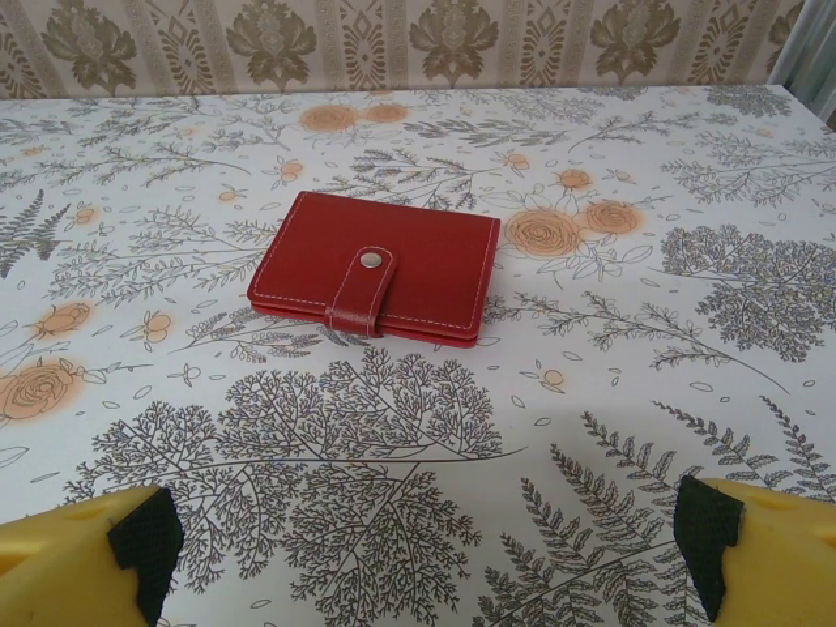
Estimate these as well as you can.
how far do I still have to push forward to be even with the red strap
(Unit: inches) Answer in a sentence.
Counting only the direction the gripper points, the red strap is ahead of the jaw tips by 4.8 in.
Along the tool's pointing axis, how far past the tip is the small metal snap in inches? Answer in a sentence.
For the fingertips to be even with the small metal snap, the arm must advance 5.7 in.
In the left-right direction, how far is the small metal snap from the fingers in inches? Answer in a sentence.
For the fingers to line up with the small metal snap, the hand should shift 0.9 in to the left.
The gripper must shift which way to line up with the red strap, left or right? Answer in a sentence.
Compared with the jaws, the red strap is off to the left.
